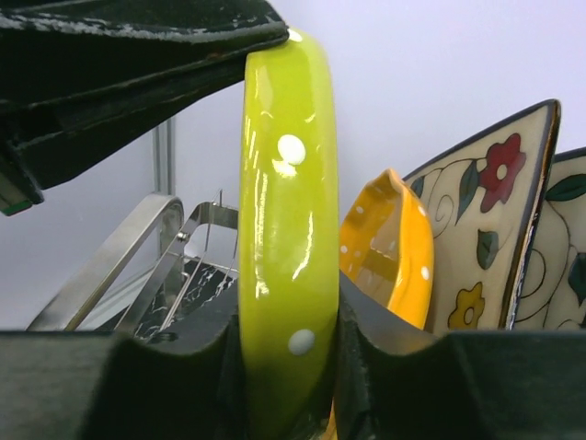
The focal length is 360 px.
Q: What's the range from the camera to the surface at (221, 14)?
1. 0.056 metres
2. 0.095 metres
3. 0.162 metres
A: 2.
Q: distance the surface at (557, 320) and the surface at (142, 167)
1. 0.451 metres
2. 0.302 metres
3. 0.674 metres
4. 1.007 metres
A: 3.
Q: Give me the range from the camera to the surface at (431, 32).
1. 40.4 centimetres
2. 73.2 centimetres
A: 1.
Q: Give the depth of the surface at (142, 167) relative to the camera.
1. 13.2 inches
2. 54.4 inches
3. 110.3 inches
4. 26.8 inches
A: 4.
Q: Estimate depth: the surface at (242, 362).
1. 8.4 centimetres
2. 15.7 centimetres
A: 1.
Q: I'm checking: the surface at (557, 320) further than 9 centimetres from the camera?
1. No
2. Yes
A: 2.
